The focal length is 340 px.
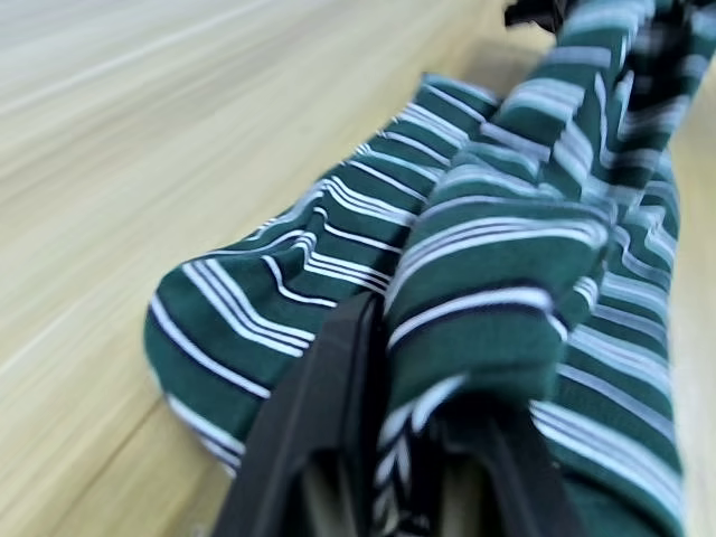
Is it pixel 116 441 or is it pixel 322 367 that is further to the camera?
pixel 116 441

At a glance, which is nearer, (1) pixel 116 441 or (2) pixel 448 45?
(1) pixel 116 441

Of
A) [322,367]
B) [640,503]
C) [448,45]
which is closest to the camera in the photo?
[322,367]

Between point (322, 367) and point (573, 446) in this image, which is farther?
point (573, 446)

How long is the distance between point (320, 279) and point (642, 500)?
0.370 feet

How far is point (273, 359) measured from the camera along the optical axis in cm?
9.7

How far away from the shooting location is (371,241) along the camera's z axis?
0.429 feet

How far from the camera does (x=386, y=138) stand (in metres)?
0.19

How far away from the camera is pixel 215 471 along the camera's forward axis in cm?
10.0

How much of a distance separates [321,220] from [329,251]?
0.02 metres

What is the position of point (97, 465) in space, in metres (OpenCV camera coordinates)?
(-0.080, 0.053, 0.100)

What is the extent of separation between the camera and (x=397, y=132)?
197mm

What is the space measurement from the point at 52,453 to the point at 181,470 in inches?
1.59

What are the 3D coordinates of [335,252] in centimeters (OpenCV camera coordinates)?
(-1.1, -1.3, 12.5)

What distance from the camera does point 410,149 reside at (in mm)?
183

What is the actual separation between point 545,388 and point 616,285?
10.9 cm

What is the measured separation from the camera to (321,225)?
0.442 ft

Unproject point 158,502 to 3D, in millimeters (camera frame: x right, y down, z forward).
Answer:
(-59, 62, 97)

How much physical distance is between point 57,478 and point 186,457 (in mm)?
37

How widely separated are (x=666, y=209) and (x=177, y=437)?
0.24 m

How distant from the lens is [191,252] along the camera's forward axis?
0.14 metres

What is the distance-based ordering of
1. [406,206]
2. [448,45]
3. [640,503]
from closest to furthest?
[640,503] < [406,206] < [448,45]

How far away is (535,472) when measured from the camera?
0.165 feet
